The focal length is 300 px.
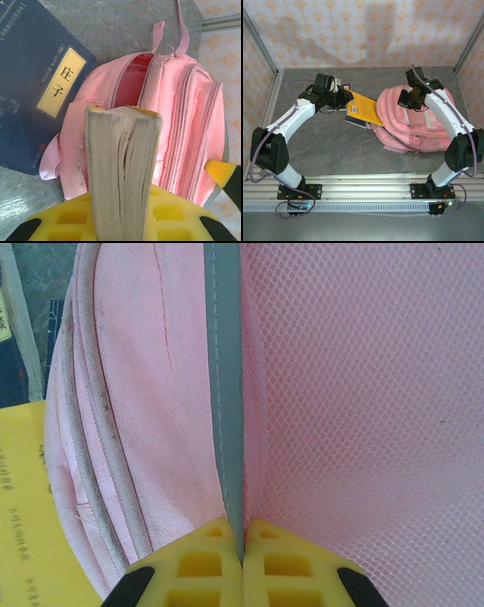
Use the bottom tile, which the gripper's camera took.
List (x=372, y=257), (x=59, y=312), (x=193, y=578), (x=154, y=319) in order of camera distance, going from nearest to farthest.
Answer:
(x=193, y=578) < (x=372, y=257) < (x=154, y=319) < (x=59, y=312)

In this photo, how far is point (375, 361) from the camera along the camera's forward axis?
0.304 ft

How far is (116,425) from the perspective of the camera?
0.419 ft

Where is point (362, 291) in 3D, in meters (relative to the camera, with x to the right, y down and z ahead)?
(0.036, -0.040, 0.089)

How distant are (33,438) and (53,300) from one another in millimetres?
191

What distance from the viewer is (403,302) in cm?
8.9

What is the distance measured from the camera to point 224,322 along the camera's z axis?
0.260ft

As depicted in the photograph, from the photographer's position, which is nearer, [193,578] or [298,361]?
[193,578]

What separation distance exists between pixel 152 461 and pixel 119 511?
0.032 meters

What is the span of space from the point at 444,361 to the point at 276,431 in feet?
0.186

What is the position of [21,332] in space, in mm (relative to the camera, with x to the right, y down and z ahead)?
(-250, -101, 327)

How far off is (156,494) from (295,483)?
0.194 ft

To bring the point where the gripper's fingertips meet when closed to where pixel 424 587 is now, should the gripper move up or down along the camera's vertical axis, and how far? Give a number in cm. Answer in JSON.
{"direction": "down", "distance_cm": 1.9}

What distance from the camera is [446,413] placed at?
9.3 cm

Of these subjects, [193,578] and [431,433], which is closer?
[193,578]

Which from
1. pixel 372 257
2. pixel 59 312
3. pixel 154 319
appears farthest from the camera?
pixel 59 312

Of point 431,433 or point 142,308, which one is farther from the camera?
point 142,308

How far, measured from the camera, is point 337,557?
6.8 cm

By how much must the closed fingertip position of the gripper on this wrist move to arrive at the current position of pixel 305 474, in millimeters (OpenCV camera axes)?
(20, -18, 7)

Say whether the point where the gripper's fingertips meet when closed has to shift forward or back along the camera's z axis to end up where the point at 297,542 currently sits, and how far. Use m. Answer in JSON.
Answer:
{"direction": "back", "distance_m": 0.019}

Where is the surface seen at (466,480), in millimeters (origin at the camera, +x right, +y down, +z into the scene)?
(72, 19, 95)

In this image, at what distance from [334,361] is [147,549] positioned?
0.106 metres

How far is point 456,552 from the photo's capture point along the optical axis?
0.312 feet

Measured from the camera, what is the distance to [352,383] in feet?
0.310

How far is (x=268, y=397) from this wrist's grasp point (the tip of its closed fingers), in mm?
44

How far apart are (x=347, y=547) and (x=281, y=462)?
0.036 m

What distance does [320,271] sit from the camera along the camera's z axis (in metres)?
0.088
